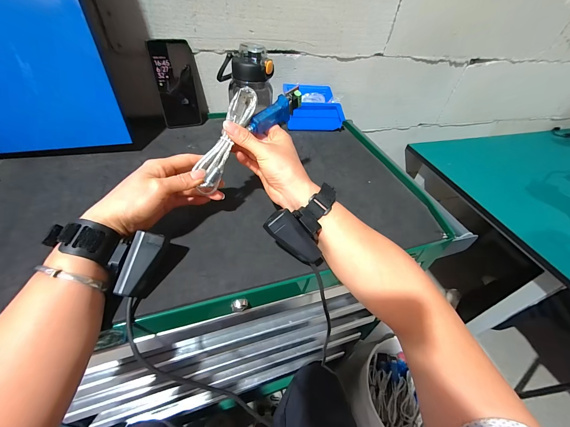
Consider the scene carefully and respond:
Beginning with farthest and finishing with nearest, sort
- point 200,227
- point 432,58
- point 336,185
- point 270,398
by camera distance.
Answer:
point 270,398 > point 432,58 > point 336,185 > point 200,227

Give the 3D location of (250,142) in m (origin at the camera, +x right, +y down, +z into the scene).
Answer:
(-0.043, -0.088, 0.310)

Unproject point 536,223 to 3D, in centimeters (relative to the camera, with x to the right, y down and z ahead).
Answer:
(68.3, 2.6, 68.1)

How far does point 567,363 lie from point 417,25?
1.40 meters

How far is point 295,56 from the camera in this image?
577 millimetres

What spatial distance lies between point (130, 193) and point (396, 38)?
703mm

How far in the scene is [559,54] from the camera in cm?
84.2

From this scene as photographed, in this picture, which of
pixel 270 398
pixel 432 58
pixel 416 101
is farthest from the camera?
pixel 270 398

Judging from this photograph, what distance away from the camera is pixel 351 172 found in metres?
0.49

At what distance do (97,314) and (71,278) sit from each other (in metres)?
0.04

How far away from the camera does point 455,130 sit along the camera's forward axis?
914 mm

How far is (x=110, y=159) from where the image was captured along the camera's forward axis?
448mm

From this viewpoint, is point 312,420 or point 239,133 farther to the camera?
point 312,420

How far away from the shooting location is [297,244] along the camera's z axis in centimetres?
28.2

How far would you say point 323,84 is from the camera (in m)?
0.63

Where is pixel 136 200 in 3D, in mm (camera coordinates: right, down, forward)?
(-154, -13, 260)

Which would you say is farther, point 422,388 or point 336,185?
point 336,185

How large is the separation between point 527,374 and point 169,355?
151.9cm

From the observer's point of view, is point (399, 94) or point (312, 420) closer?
point (312, 420)

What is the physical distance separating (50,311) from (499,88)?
124.3 cm

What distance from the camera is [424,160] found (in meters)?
0.86

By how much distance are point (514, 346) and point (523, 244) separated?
0.90 meters

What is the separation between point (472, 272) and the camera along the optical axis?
132.2 cm
